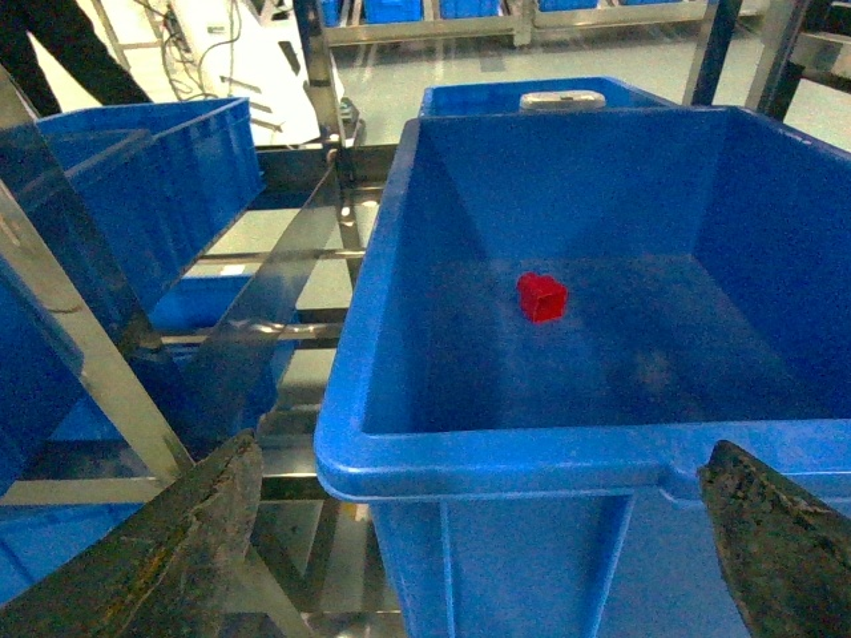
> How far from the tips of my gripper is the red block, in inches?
17.1
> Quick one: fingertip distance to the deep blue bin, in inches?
2.6
